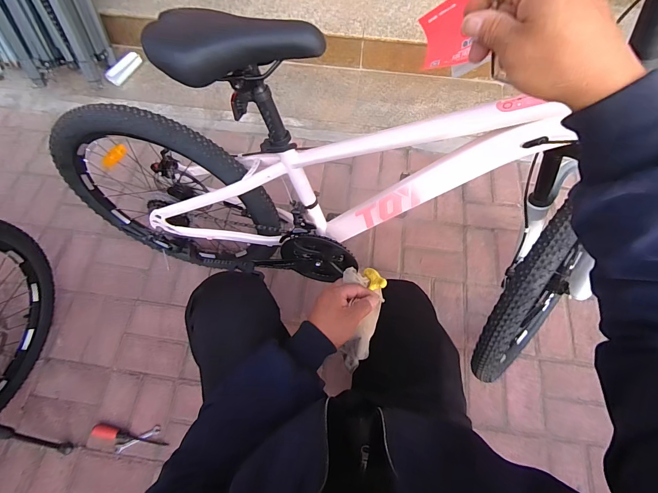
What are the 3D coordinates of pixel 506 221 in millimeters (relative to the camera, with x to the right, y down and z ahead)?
(619, -87, 1173)

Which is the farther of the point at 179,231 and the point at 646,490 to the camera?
the point at 179,231

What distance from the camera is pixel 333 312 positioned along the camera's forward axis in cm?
50.3

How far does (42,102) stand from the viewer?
1.35m

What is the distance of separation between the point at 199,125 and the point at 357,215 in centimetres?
93.9

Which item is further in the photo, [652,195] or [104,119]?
[104,119]

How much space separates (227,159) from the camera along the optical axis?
2.176ft

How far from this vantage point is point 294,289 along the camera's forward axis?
1054mm

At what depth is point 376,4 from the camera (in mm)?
1363

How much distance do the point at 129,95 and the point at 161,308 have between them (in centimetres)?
99.7

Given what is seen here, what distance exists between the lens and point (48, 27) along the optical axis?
1.17 metres

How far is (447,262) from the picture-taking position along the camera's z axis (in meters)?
1.07

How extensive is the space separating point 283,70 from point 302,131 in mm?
359

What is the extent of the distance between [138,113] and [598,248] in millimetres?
705

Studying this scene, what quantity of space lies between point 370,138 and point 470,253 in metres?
0.66

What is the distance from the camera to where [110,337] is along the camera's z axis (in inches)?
37.92

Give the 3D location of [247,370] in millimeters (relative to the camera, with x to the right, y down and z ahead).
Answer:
(-115, 176, 478)

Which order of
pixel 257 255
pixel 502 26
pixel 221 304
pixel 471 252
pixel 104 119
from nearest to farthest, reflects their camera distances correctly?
pixel 502 26 < pixel 221 304 < pixel 104 119 < pixel 257 255 < pixel 471 252

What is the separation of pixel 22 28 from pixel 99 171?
32.65 inches

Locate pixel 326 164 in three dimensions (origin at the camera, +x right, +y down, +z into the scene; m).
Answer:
(-0.008, -0.297, 1.226)

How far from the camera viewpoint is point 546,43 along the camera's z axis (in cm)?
25.1

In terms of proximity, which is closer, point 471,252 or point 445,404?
point 445,404

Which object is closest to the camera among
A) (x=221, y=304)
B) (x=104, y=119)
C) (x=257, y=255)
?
(x=221, y=304)
